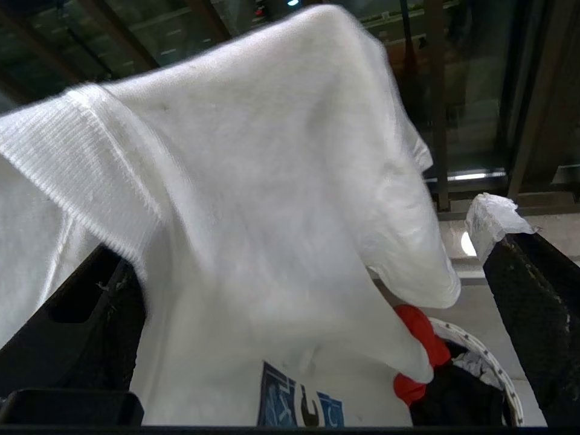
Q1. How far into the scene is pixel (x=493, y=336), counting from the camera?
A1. The camera is 101 cm from pixel (x=493, y=336).

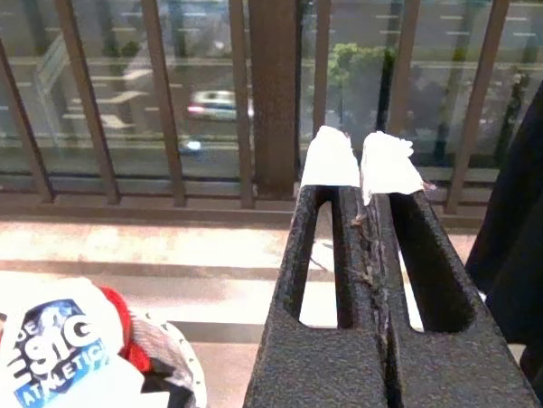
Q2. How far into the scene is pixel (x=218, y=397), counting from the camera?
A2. The camera is 123 cm from pixel (x=218, y=397).

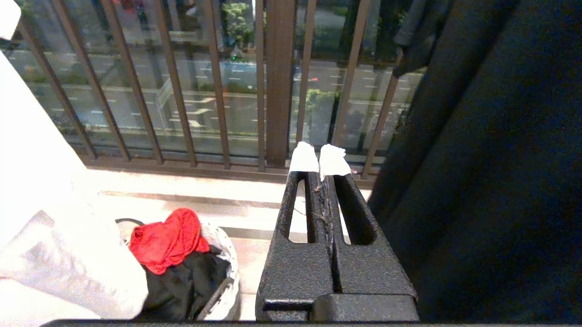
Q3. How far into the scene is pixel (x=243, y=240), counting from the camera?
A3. The camera is 125 cm from pixel (x=243, y=240).

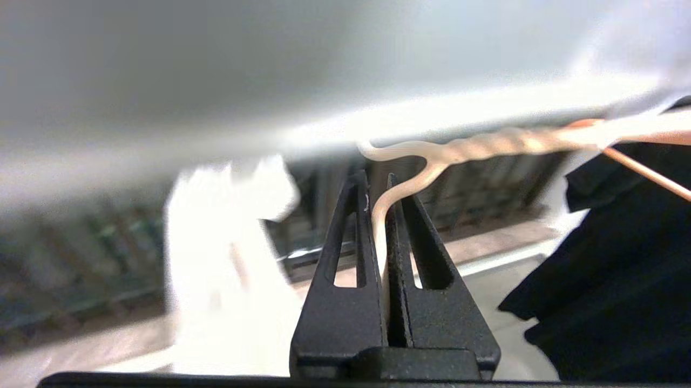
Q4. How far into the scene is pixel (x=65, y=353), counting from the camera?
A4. The camera is 105 cm from pixel (x=65, y=353).

